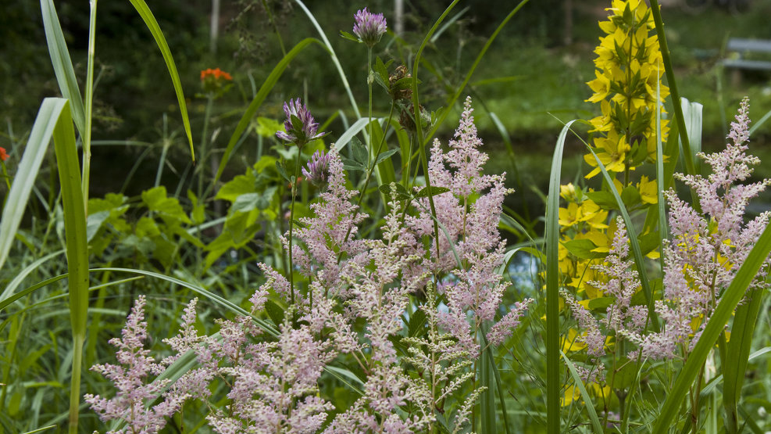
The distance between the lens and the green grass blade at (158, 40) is 88cm.
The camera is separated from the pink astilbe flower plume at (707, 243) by 81cm.
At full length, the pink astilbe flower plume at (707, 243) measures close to 22cm.
